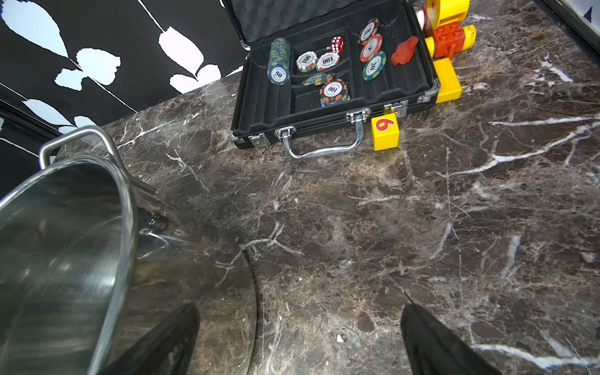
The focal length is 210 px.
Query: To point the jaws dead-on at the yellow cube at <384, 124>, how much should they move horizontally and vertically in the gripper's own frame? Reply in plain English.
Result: It's 10.0cm right and 4.5cm up in the gripper's frame.
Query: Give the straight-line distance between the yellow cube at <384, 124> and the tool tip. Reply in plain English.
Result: Looks like 22.0cm.
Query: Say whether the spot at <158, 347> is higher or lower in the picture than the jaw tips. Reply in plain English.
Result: In the picture, the spot at <158, 347> appears lower than the jaw tips.
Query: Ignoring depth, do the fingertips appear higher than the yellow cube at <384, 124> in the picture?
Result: No.
